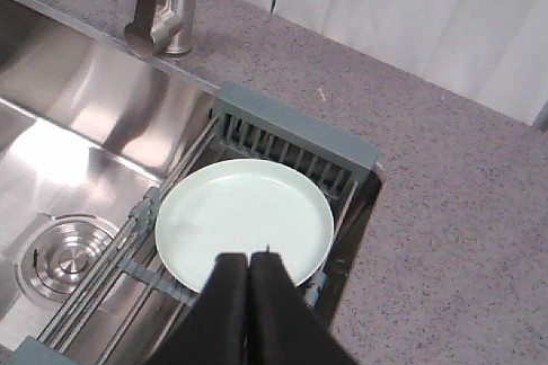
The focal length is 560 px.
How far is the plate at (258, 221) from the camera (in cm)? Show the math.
Real span ≈ 17.9 cm
Edges: (156, 229), (332, 217)
Span in pixels = √((332 - 156)² + (229 - 217)²) = 176 px
Distance from the camera = focal length · real span / span in pixels = 560 · 17.9 / 176 = 57.0 cm
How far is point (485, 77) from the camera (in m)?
0.687
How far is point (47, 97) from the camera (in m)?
0.782
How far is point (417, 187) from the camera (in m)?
0.599
